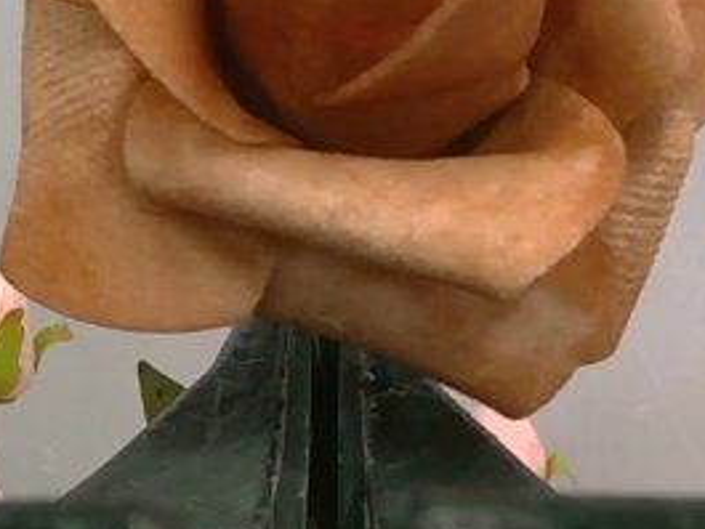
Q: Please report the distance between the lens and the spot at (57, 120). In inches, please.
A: 3.3 inches
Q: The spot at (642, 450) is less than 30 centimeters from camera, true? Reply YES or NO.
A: NO
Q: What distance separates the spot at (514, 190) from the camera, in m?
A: 0.079 meters
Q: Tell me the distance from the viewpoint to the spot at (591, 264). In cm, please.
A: 8.8 centimeters
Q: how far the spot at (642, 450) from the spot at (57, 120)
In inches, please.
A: 16.2 inches
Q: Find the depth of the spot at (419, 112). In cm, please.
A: 8.2 centimeters
